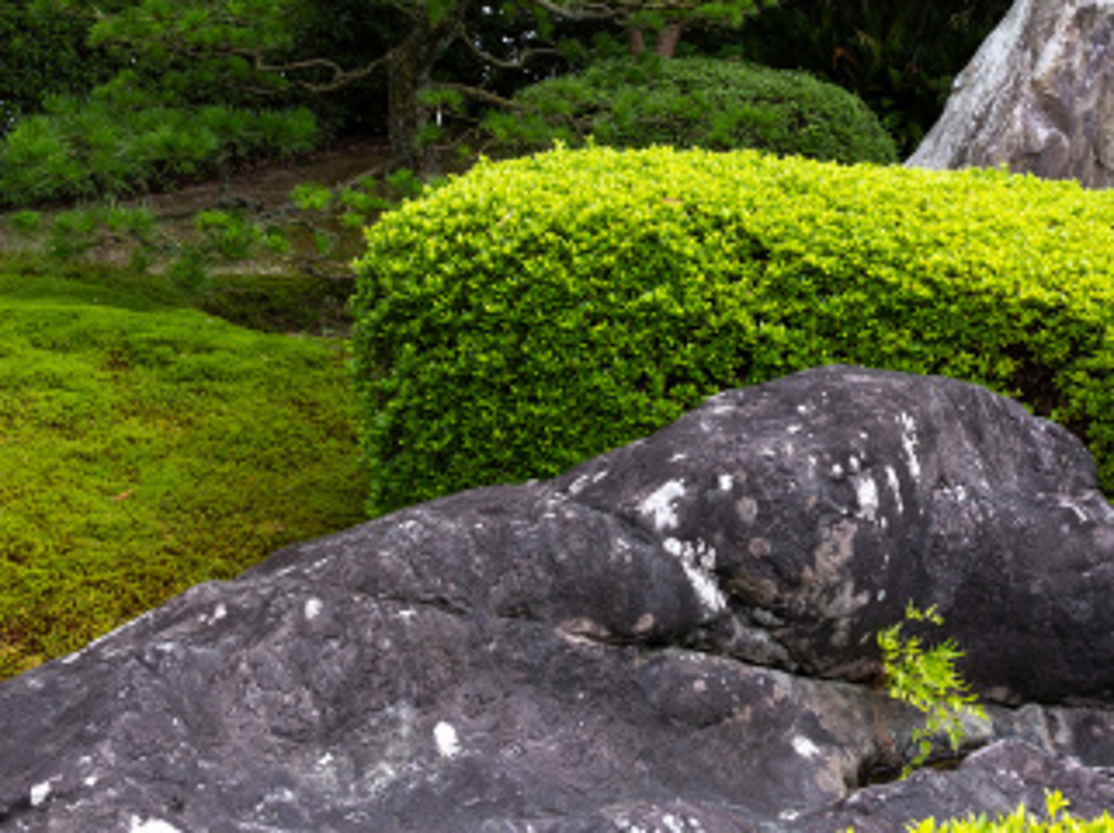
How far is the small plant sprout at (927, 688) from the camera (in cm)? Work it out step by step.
Endpoints: (907, 604), (961, 746)
True size ≈ 30.6 cm
Size in pixels = √((961 - 907)² + (746 - 604)²) = 152 px
Focal length ≈ 1460 px
Depth = focal length × true size / size in pixels = 1460 × 30.6 / 152 = 293.9 cm
